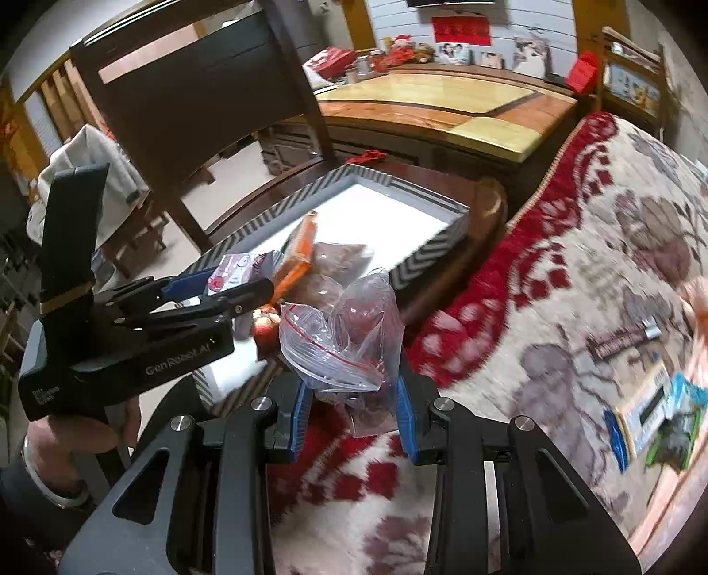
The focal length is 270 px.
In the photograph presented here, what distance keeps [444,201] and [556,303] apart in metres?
0.170

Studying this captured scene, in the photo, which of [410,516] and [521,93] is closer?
[410,516]

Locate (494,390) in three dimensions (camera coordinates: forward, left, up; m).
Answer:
(0.187, -0.115, -0.081)

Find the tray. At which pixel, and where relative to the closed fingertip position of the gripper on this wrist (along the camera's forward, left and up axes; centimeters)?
(425, 256), offset (12.9, -7.2, 6.8)

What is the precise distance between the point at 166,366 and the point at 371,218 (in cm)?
30.5

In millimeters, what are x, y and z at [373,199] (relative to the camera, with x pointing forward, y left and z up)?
(377, -32, 130)

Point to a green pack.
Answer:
(677,434)

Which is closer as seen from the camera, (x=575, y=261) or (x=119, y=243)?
(x=575, y=261)

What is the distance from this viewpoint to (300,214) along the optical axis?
0.394 m

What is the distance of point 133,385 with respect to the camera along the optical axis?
0.264 feet

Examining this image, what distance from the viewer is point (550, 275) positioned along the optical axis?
0.789ft

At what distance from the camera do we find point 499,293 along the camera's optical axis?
25.4cm

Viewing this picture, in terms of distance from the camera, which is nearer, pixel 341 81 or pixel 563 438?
pixel 563 438

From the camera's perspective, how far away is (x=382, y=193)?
0.379m

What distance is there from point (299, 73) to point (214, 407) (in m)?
0.544

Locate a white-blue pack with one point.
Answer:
(642, 412)

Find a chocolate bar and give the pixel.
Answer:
(620, 341)

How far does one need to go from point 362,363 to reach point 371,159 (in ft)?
1.426

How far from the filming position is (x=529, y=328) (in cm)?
21.6

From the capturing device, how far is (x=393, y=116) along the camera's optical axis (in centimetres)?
57.8

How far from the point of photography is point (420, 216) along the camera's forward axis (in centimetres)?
32.8
